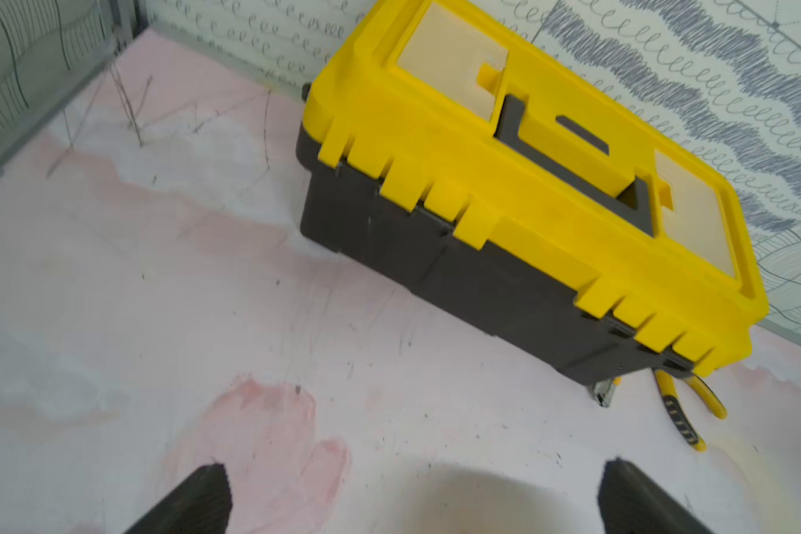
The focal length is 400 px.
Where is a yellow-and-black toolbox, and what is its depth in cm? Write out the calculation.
Pixel: (528, 192)
Edges: (316, 77), (753, 325)
Apparent size = √((753 − 316)² + (325 − 77)²) = 502 px
Real size ≈ 32.6 cm
Depth = focal length × real size / apparent size = 400 × 32.6 / 502 = 26.0 cm
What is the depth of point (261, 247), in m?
0.346
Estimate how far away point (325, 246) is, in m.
0.361
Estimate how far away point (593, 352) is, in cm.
34.9
